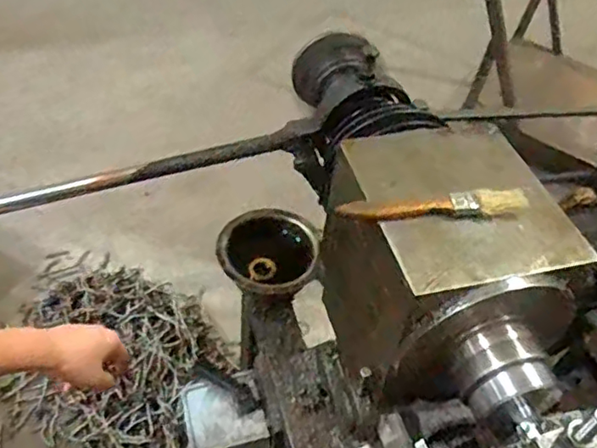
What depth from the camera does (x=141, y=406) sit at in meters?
1.320

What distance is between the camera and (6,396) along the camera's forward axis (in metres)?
1.365

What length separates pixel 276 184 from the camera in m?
1.686

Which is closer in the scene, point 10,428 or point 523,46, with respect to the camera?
point 10,428

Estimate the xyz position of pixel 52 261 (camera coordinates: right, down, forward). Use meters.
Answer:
(-0.693, 0.106, 1.655)

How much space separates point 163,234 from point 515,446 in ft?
4.561

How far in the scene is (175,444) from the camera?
1.293 metres

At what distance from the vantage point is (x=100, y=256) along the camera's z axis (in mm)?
1675

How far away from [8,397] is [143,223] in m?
0.576

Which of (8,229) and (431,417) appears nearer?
(431,417)

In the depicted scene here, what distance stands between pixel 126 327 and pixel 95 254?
0.362 meters

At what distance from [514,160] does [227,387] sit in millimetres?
439

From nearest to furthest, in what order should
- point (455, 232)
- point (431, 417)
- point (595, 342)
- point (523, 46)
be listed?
point (455, 232) → point (431, 417) → point (595, 342) → point (523, 46)

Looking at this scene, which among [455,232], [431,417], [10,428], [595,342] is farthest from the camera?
[10,428]

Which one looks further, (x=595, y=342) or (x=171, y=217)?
(x=171, y=217)

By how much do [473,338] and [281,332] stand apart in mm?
339

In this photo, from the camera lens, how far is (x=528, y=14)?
235.2 cm

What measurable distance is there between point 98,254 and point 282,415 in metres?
1.136

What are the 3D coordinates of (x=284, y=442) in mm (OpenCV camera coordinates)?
(-16, 249, 671)

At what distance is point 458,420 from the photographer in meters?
0.568

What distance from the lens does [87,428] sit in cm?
132.3

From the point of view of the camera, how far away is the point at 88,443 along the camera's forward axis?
1302 millimetres

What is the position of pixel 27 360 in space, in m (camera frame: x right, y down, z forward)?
(-0.245, 0.123, 0.531)
